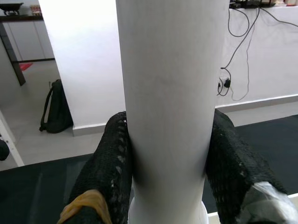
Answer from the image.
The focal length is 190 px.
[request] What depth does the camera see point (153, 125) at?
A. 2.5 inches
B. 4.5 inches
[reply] A. 2.5 inches
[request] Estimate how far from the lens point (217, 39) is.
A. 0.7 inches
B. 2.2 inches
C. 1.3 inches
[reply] B. 2.2 inches
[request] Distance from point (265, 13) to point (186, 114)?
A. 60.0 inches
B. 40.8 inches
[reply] A. 60.0 inches
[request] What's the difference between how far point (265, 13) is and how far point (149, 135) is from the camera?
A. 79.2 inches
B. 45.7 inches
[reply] B. 45.7 inches
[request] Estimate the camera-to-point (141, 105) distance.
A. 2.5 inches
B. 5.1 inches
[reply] A. 2.5 inches
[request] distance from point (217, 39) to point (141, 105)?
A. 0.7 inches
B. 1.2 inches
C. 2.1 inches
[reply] B. 1.2 inches
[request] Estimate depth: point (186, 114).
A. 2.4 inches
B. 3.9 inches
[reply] A. 2.4 inches
